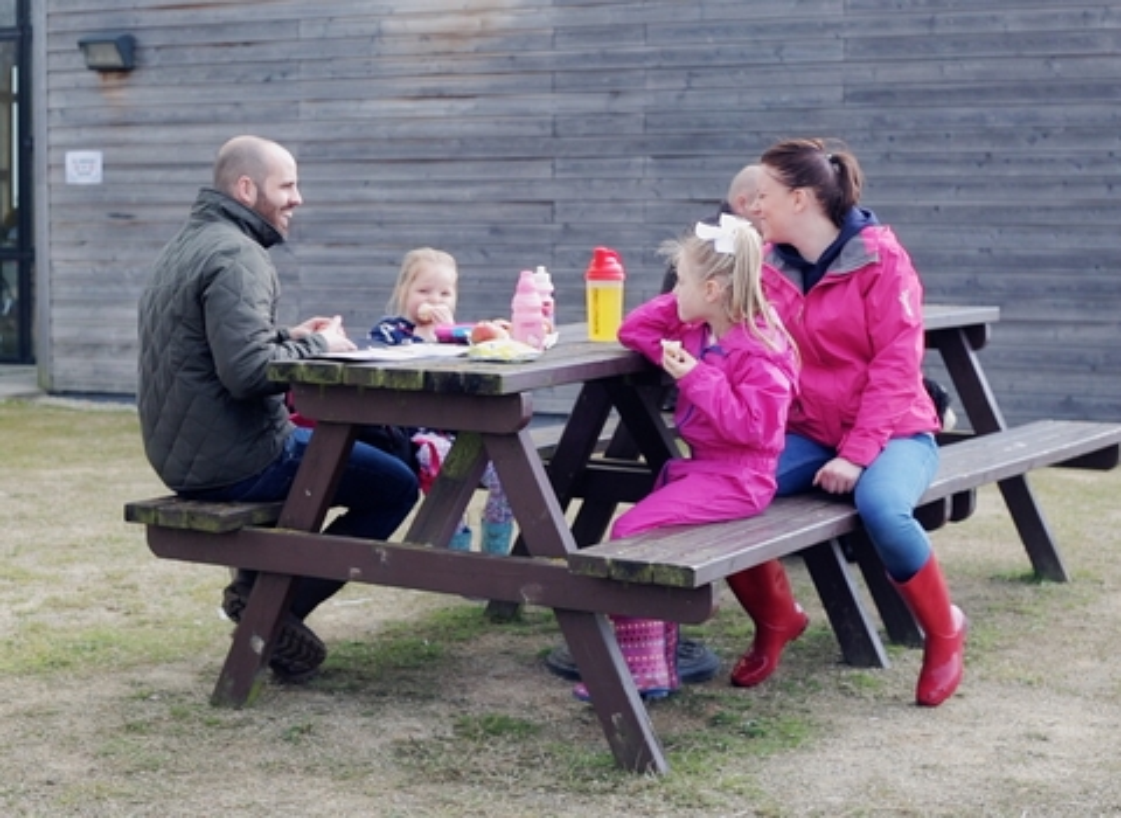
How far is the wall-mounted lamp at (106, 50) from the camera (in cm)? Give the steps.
Edge pixels: (78, 45), (135, 40)
Actual size ≈ 38.3 cm
Apparent size = √((135 - 78)² + (45 - 40)²) = 57 px
Focal length ≈ 1830 px
Distance from the camera = focal length · actual size / apparent size = 1830 · 38.3 / 57 = 1229.6 cm
